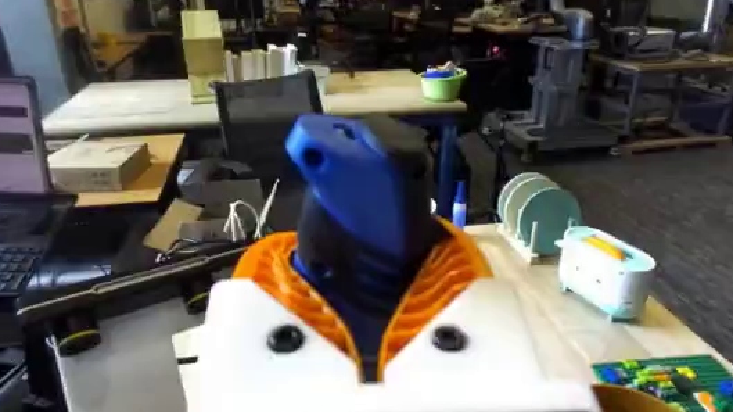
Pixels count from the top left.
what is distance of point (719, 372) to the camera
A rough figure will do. About 0.7m.
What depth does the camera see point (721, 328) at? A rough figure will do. About 2.0m.
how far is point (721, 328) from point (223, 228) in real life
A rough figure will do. About 2.0m.
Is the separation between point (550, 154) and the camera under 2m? No.
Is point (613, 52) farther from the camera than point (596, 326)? Yes.
